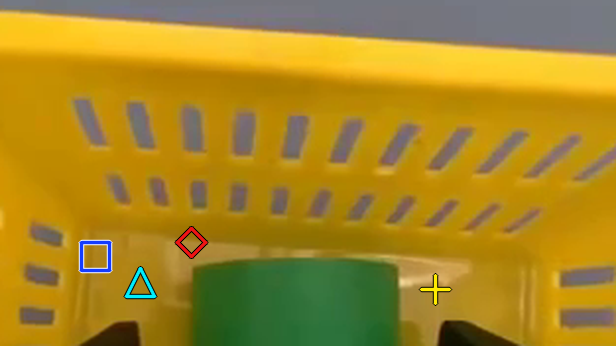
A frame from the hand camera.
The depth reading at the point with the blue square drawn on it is 11.4 centimeters.
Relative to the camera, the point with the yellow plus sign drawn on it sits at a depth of 12.1 centimeters.
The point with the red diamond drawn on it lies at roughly 11.8 centimeters from the camera.
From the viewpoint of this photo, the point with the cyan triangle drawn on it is 11.4 centimeters away.
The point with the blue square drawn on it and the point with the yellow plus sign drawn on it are 6.4 centimeters apart.
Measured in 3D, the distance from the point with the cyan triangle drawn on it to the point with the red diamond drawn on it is 1.2 centimeters.
